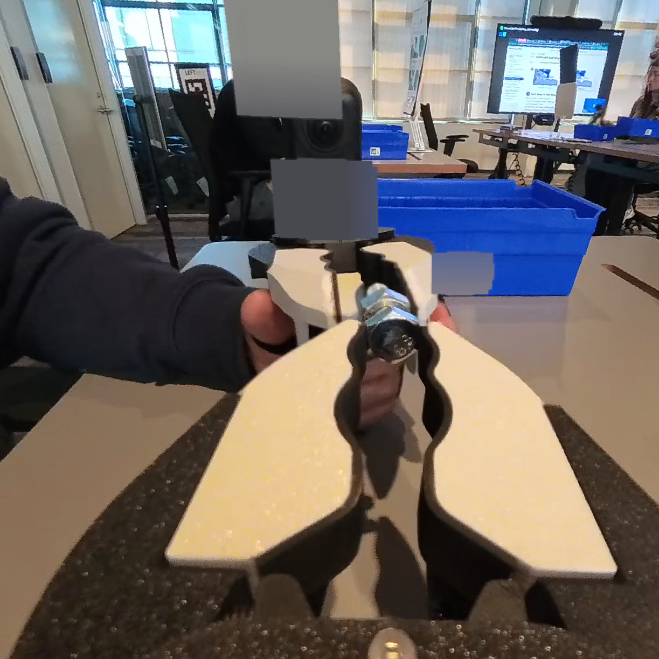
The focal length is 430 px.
**I'd like to know which is nearer the camera: the surface at x=249, y=212 or the surface at x=35, y=181.**
the surface at x=249, y=212

**Which is nearer in depth, the surface at x=1, y=55 or the surface at x=68, y=470?**
the surface at x=68, y=470

**Tell me the distance from the camera to the surface at x=439, y=607.**
178 millimeters

**Quick one: the surface at x=587, y=483 nearer the lens than the surface at x=124, y=462? (yes/no)**
yes

**how far is it the surface at x=439, y=607 to the surface at x=35, y=181**
3382 millimeters

**how far between the surface at x=1, y=55 and the surface at x=587, y=483**
3432 millimeters

